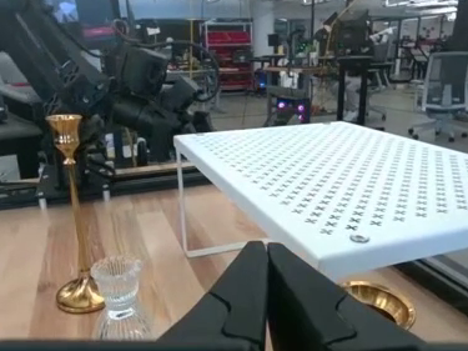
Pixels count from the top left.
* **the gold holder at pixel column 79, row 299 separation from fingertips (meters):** 0.358
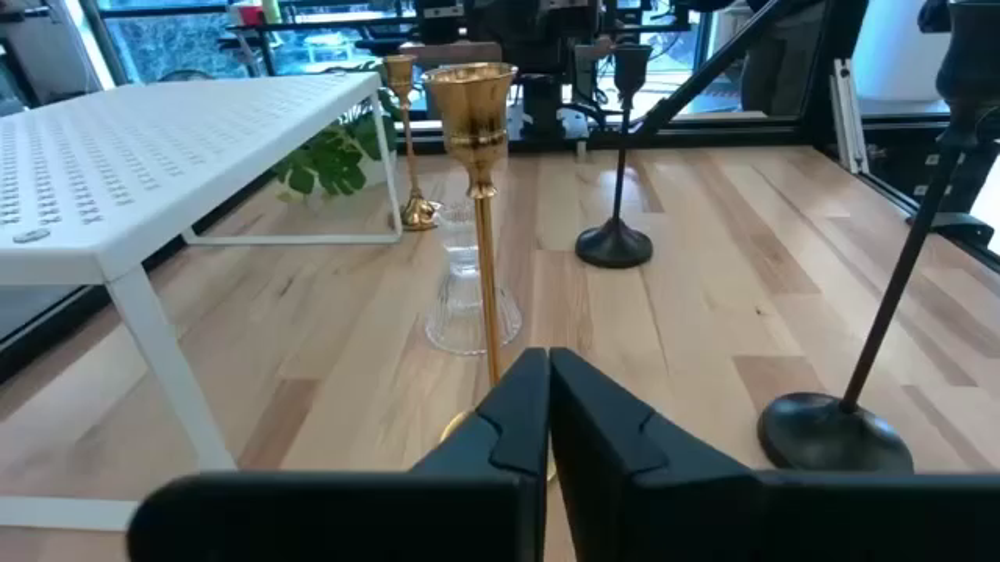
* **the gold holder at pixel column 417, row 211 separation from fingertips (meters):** 0.443
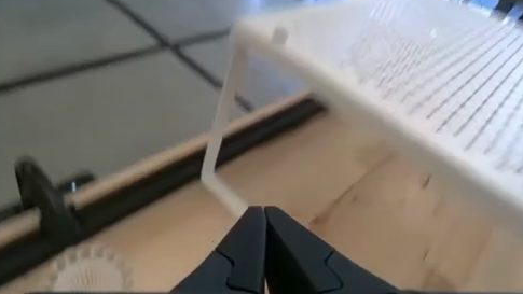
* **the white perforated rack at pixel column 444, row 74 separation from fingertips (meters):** 0.197
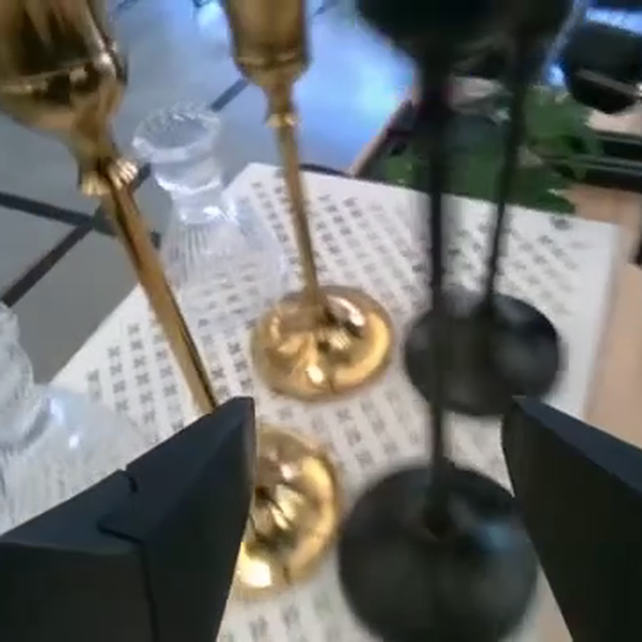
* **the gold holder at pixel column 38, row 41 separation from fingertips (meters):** 0.087
